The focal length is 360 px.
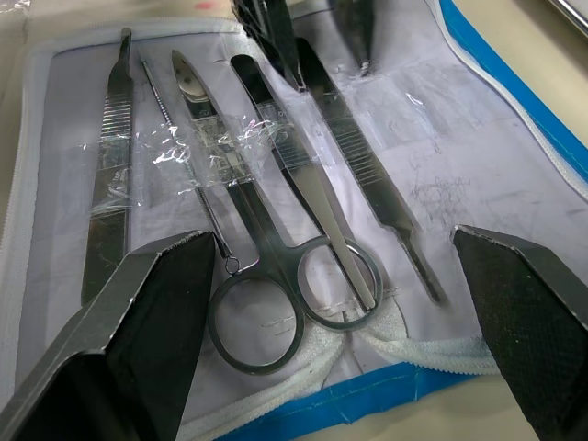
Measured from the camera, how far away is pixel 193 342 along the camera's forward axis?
0.087 metres

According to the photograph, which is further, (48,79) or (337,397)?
(48,79)

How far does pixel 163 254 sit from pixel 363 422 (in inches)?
2.39

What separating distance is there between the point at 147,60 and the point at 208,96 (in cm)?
3.9

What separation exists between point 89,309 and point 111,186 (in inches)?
2.91

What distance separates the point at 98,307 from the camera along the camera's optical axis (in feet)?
0.198

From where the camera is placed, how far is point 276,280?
0.103 metres

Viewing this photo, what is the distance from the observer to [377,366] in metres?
0.090

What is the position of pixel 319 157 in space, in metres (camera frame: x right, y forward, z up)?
(0.009, 0.126, 0.021)

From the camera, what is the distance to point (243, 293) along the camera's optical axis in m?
0.103

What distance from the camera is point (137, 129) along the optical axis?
138 millimetres

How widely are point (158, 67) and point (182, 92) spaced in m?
0.022

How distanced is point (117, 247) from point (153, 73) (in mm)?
84

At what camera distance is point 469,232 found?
9.8 centimetres

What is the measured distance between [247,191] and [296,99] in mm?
47

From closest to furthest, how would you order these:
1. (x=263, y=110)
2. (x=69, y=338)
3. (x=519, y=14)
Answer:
1. (x=69, y=338)
2. (x=263, y=110)
3. (x=519, y=14)

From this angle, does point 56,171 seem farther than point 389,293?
Yes

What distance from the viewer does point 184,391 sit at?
80 millimetres

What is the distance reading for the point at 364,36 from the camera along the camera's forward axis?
0.506ft

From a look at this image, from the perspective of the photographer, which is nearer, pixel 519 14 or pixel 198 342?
pixel 198 342

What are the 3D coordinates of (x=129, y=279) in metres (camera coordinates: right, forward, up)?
(-0.030, 0.066, -0.011)

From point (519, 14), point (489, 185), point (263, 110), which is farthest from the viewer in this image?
point (519, 14)

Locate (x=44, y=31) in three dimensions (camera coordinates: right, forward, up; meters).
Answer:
(-0.129, 0.188, 0.096)
